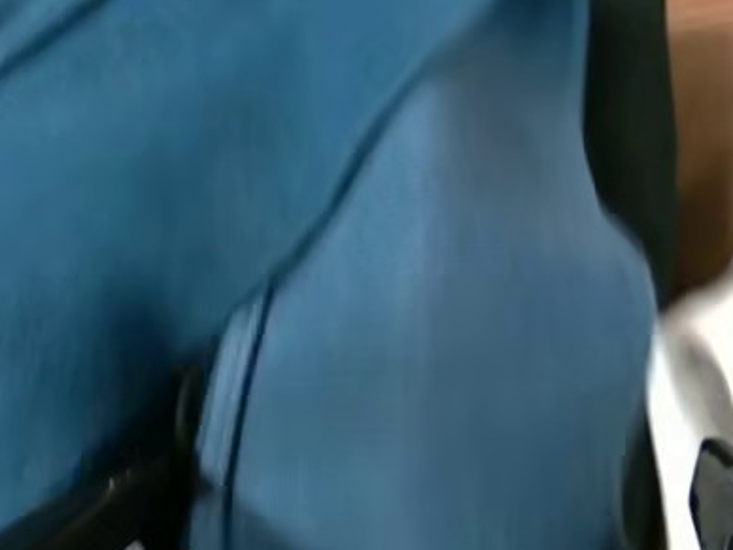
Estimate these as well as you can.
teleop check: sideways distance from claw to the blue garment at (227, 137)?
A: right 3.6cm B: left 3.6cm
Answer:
B
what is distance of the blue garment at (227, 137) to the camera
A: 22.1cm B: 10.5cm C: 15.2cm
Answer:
B
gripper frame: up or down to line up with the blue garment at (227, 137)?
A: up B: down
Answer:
A
